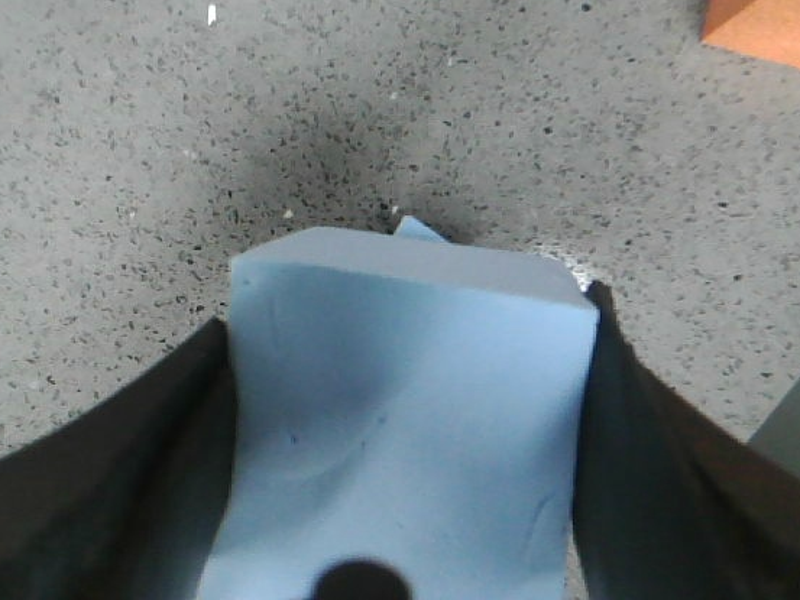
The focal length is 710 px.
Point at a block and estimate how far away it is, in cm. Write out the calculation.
Pixel: (411, 369)
Opposite edges: (240, 404), (575, 437)
Size in the image = √((575 − 240)² + (437 − 404)²) = 337 px
True size ≈ 5.1 cm
Distance from the camera = focal length × true size ÷ size in the image = 710 × 5.1 ÷ 337 = 10.7 cm
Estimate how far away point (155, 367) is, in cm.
9.7
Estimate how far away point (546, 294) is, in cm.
11.1
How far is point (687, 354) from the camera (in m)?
0.251
